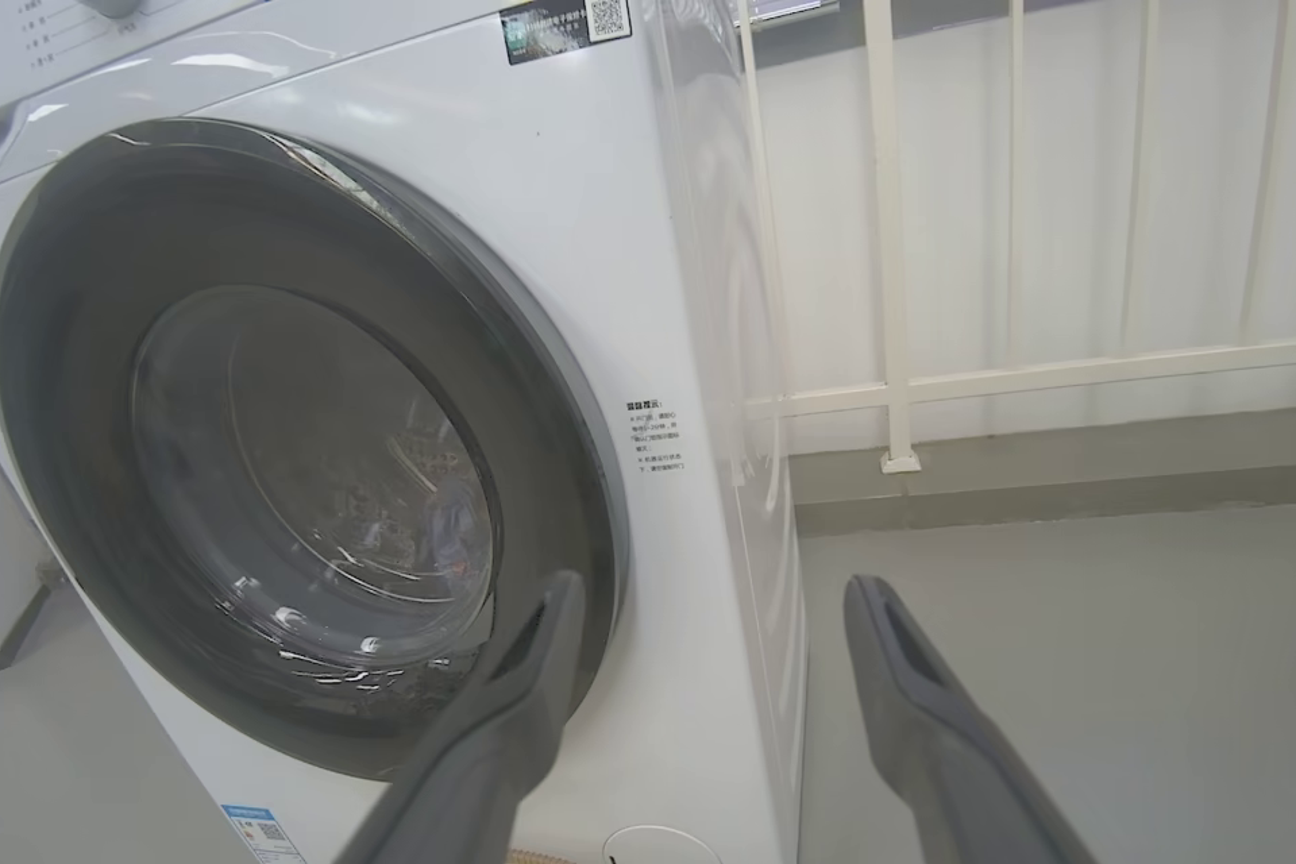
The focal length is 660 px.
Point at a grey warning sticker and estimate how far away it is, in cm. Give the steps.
Location: (656, 436)
Endpoints: (650, 398), (659, 472)
Apparent size = √((659 − 650)² + (472 − 398)²) = 75 px
Actual size ≈ 4.5 cm
Depth = focal length × actual size ÷ apparent size = 660 × 4.5 ÷ 75 = 39.6 cm
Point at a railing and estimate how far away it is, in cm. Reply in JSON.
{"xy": [895, 393], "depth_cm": 112.3}
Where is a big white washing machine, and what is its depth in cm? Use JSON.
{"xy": [320, 245], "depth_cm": 35.7}
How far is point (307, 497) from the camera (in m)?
0.549
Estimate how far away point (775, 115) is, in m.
1.033
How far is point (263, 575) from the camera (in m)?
0.536
